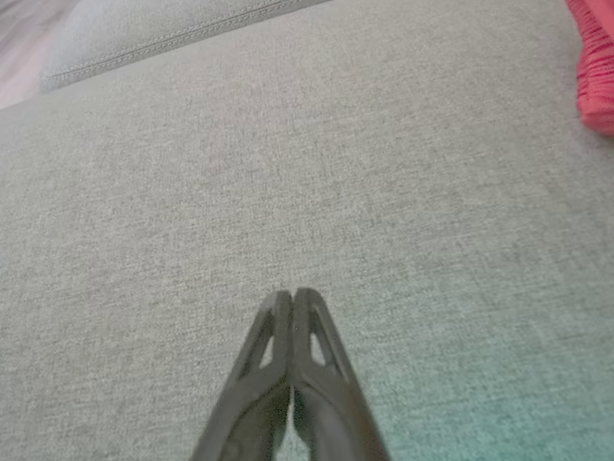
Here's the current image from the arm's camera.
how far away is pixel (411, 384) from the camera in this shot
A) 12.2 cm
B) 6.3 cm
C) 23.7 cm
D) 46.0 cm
A)
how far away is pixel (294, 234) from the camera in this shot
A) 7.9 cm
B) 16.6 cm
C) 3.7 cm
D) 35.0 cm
B)
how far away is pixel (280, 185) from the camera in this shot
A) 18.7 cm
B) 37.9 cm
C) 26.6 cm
A)
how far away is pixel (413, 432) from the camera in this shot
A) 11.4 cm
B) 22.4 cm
A)
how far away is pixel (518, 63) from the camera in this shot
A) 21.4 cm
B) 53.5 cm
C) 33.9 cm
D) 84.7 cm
A)
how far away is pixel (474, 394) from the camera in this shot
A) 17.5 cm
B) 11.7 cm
B)
